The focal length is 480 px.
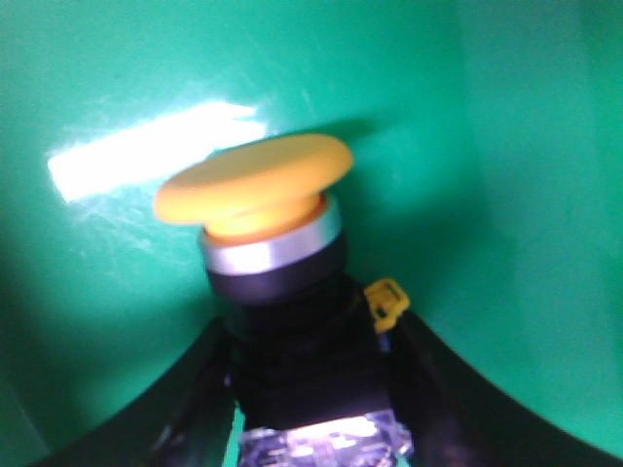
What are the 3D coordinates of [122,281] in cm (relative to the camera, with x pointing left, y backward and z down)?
(4.7, -12.2, 1.5)

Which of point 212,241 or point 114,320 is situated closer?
point 212,241

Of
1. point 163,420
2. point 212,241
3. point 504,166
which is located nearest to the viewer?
point 163,420

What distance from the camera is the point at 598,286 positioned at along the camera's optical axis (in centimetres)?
12.4

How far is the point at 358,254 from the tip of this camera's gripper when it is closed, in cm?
2.6

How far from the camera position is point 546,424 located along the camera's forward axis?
0.070 m

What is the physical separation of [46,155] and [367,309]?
8.3 centimetres

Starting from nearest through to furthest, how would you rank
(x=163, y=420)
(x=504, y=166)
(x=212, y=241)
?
1. (x=163, y=420)
2. (x=212, y=241)
3. (x=504, y=166)

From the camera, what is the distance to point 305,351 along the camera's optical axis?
0.095m

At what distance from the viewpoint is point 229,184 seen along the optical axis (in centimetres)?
8.8

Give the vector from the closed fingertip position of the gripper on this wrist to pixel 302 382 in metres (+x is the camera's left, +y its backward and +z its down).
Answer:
(0.004, 0.021, 0.000)

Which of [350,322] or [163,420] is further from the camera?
[350,322]

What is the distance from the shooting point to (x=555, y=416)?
135mm

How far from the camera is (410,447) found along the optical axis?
64 millimetres

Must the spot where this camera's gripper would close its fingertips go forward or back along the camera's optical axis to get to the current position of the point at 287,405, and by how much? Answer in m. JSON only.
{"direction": "back", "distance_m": 0.021}

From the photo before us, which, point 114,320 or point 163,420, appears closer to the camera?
point 163,420

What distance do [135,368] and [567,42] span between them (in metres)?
0.132

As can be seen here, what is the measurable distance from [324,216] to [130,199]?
51 millimetres

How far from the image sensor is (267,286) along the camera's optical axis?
92 mm

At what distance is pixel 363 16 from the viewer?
107 millimetres

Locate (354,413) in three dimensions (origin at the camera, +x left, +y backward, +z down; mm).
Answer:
(-9, -96, 38)

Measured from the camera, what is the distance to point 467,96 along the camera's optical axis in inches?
4.39

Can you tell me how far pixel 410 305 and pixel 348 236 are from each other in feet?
0.081

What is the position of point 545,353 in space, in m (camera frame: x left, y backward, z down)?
(-0.063, -0.129, 0.035)

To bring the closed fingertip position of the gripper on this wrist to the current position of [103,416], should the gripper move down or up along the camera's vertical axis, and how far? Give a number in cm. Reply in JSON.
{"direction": "down", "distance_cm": 2.1}

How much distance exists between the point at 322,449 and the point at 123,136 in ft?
0.268
